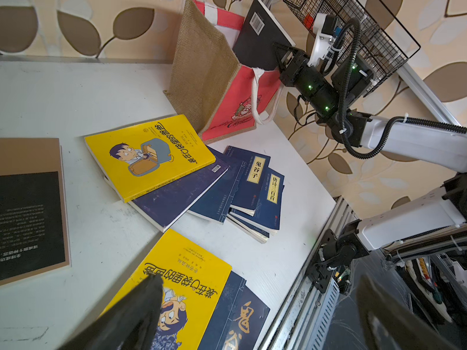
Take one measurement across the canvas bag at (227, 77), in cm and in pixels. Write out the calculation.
Real size ≈ 29.1 cm
Endpoints: (172, 66), (281, 89)
Size in pixels = √((281 − 172)² + (89 − 66)²) = 111 px
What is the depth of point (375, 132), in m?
0.378
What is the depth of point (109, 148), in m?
0.376
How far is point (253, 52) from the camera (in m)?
0.543
